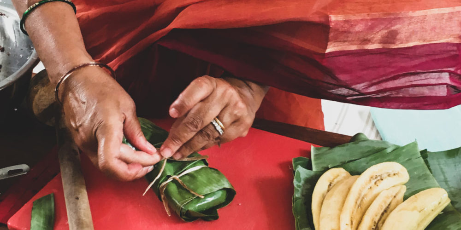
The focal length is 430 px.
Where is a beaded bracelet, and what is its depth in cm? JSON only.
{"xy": [76, 68], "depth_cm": 50.5}
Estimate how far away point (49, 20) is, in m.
0.529
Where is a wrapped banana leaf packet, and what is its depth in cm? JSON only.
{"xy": [190, 182], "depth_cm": 60.3}
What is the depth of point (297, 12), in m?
0.531
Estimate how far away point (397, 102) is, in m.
0.615
